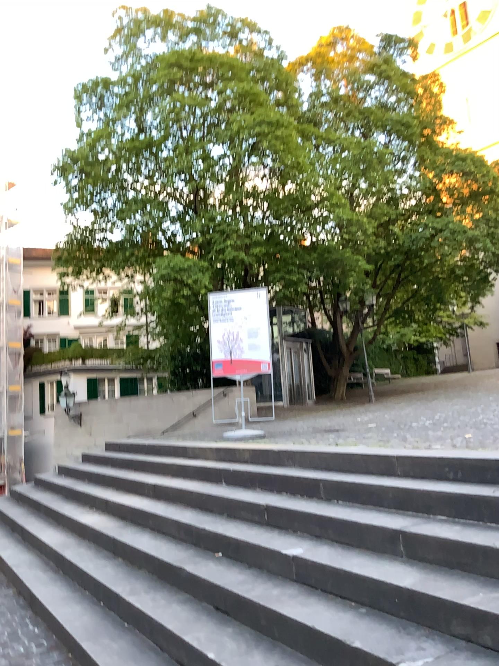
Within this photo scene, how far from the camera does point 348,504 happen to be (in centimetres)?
348

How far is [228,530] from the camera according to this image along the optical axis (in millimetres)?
3789

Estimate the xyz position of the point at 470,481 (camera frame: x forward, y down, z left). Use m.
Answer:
(3.25, 0.91, -1.31)

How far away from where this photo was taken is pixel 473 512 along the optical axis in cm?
287

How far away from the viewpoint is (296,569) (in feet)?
10.0

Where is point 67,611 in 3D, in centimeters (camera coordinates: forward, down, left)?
(373, 193, 122)

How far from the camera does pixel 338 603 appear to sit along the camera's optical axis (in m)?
2.65

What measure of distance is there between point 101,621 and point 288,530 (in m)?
1.31

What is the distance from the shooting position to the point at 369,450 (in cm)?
415

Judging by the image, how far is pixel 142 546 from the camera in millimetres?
4148

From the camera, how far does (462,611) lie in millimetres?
2199

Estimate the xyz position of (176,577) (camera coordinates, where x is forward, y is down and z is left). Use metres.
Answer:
(3.60, 1.64, 0.47)

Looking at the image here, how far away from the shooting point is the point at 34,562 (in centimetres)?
480

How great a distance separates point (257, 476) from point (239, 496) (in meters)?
0.37
